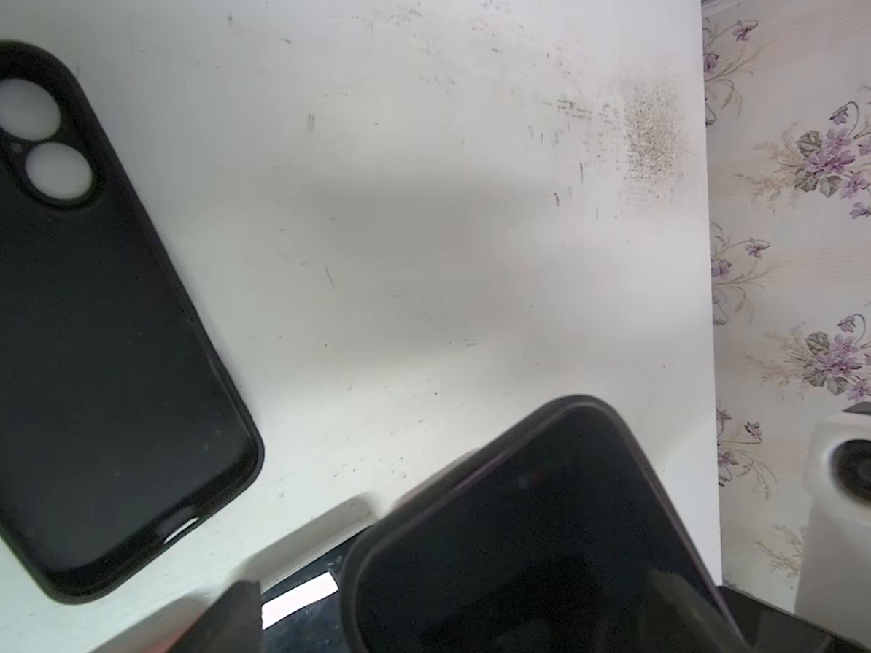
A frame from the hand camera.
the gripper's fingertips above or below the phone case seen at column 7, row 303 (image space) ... below
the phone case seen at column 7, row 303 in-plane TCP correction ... 0.133 m to the left, then 0.028 m up
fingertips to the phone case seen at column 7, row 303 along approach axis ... 0.070 m
